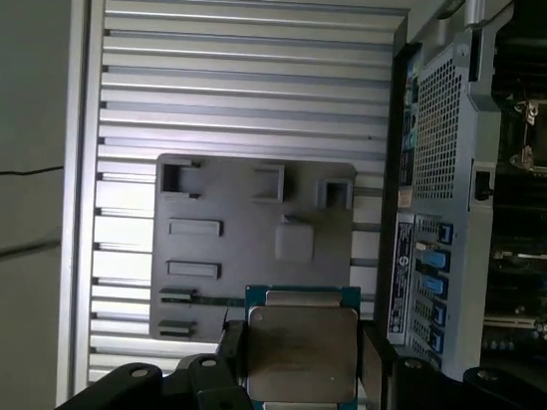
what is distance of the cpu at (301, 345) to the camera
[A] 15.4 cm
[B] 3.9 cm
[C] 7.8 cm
[A]
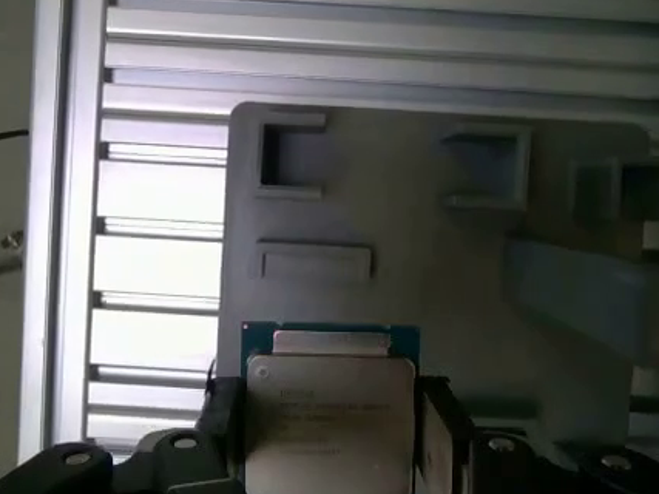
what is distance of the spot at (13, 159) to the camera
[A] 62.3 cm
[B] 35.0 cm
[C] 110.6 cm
[C]
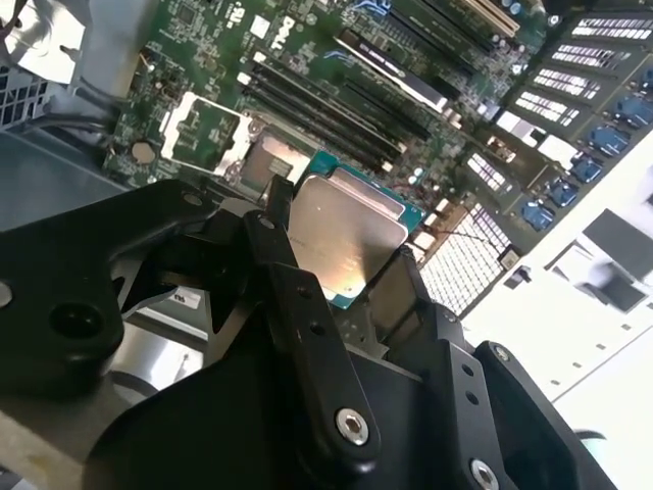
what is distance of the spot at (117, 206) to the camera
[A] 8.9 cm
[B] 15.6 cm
[A]
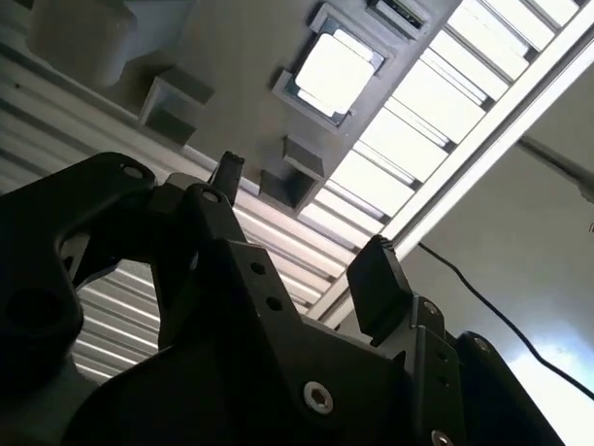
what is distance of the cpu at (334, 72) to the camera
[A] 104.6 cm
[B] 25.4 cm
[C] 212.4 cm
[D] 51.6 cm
[B]
